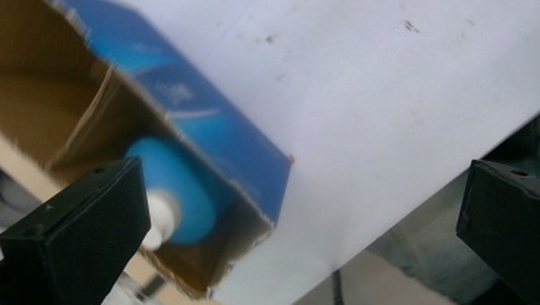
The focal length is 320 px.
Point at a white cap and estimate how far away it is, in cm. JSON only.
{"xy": [164, 207], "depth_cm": 19.3}
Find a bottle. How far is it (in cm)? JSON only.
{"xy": [189, 197], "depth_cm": 21.2}
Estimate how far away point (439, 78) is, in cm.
33.2
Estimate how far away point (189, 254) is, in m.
0.270
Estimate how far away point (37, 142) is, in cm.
23.8
